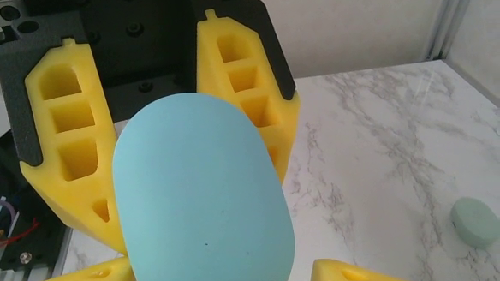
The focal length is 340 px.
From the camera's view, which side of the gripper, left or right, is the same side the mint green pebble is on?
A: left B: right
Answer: B: right
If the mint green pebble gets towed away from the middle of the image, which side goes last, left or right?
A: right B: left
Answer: B: left
